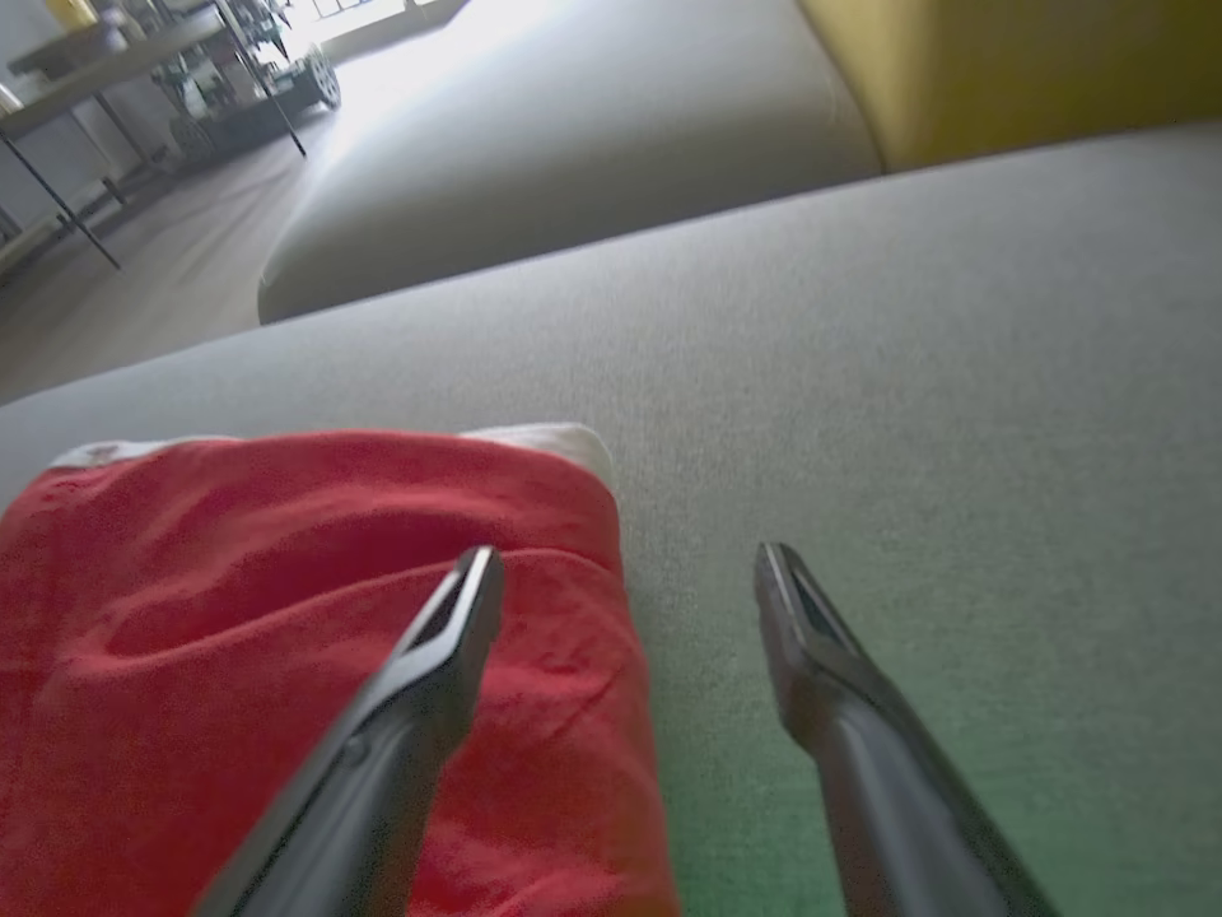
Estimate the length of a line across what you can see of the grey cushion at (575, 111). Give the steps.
Real span ≈ 48.8 cm
Endpoints: (326, 172), (822, 51)
Span in pixels = √((822 - 326)² + (172 - 51)²) = 511 px
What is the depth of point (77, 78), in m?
1.734
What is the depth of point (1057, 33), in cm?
35.1
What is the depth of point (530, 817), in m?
0.102
